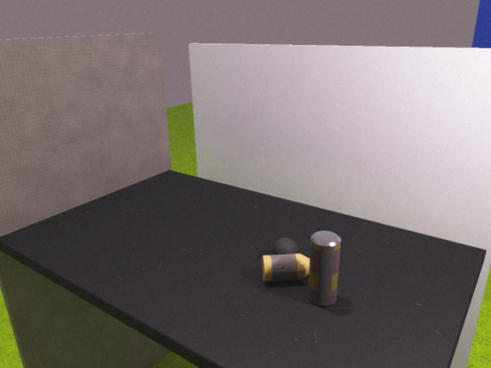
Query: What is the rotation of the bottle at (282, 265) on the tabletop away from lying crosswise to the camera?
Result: 4 degrees
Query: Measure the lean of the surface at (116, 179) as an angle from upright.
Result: 0 degrees
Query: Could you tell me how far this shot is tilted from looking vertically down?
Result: 68 degrees
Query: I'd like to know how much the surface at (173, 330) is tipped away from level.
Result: 0 degrees
